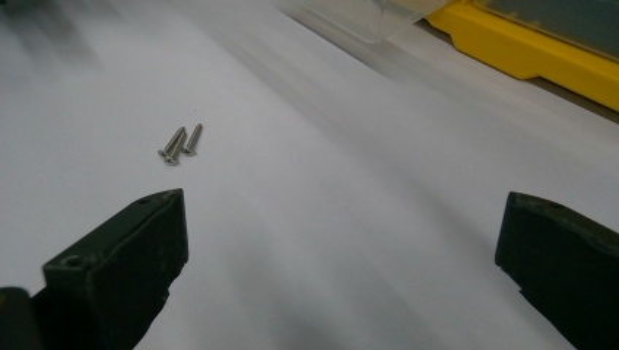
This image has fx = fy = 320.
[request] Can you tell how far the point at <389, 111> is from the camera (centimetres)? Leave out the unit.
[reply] 19.5
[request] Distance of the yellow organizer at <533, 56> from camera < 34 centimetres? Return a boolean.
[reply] True
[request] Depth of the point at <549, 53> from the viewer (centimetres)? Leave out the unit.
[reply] 18.4
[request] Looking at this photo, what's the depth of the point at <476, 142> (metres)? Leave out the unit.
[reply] 0.178
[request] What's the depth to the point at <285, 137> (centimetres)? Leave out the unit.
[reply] 18.7
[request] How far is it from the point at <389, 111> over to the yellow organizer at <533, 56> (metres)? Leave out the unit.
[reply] 0.094
